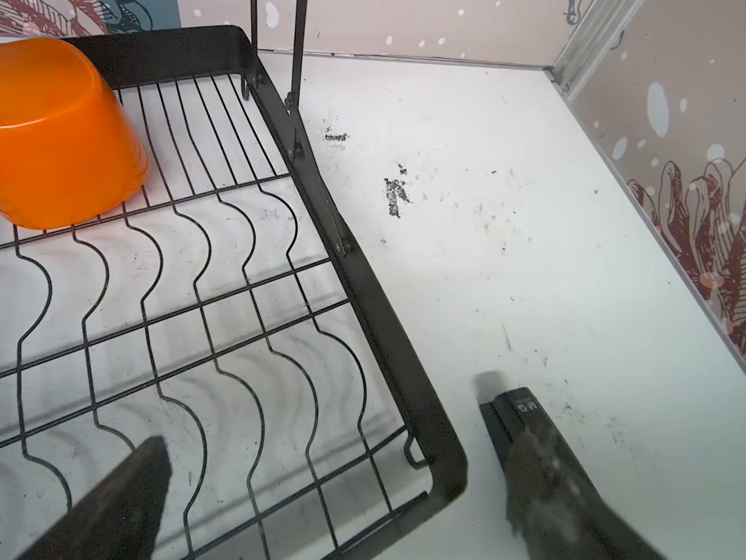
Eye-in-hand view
According to the wrist camera, the orange bowl at <45, 131> sits relative to the claw's center line at 0.04 m up.
Only counting the approach direction, the dish rack at <4, 352> is forward of the fingertip plane by 0.12 m.
The orange bowl at <45, 131> has a depth from the camera of 0.23 m.
I need to move sideways to line up with the dish rack at <4, 352>, and the move is 0.21 m left.
Relative to the end effector, the orange bowl at <45, 131> falls on the left.
